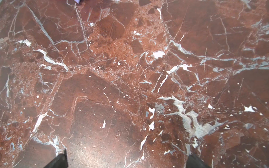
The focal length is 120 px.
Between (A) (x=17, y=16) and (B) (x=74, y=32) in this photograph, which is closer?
(B) (x=74, y=32)

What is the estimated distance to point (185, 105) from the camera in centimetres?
20.4

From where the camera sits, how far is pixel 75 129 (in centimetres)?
21.6

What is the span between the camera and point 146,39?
0.253 metres

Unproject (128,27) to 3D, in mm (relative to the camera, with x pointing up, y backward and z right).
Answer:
(113, -269, -14)

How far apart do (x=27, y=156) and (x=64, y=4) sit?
0.349m

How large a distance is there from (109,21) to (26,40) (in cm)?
23.3

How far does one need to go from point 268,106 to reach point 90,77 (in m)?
0.291

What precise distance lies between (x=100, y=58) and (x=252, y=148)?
279 millimetres

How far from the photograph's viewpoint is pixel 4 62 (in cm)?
29.7

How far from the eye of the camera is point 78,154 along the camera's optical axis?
20.1 centimetres

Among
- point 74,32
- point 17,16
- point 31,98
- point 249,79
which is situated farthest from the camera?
point 17,16

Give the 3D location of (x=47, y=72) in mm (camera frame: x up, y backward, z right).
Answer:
(24, -265, -199)

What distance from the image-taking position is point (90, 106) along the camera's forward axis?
226 millimetres

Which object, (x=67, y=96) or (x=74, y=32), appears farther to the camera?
(x=74, y=32)

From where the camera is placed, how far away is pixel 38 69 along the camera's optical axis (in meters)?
0.272

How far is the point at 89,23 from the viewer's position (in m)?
0.291

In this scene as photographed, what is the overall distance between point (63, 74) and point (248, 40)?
1.149ft

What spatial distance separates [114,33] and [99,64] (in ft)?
0.239

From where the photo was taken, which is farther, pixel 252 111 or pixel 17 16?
pixel 17 16

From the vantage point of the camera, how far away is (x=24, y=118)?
9.36 inches

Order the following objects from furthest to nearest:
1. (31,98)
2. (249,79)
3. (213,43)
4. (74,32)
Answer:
(74,32), (31,98), (213,43), (249,79)

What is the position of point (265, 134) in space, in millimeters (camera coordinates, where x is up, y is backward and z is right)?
(-65, -178, 178)
